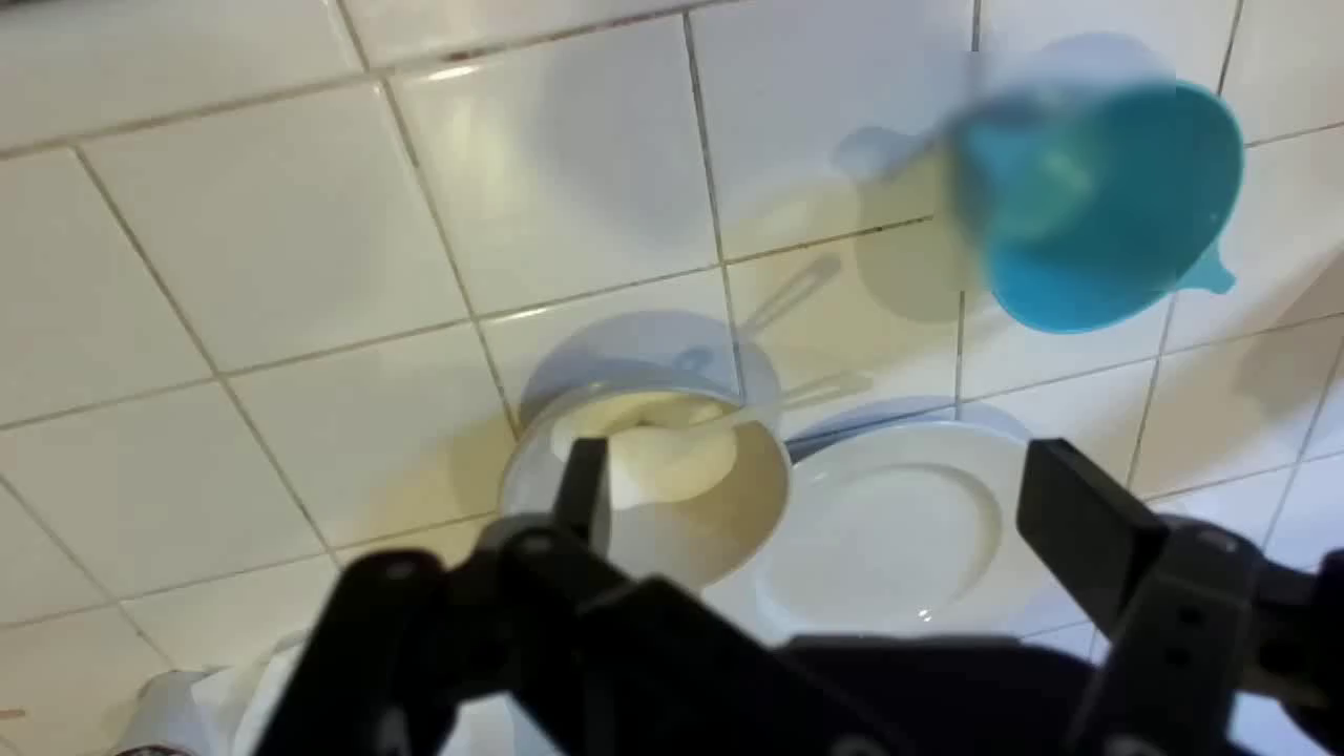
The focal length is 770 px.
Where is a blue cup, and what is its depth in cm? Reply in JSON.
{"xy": [1098, 153], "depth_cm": 32.4}
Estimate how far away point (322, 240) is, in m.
0.306
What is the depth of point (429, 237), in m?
0.313
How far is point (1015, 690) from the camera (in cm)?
8.8
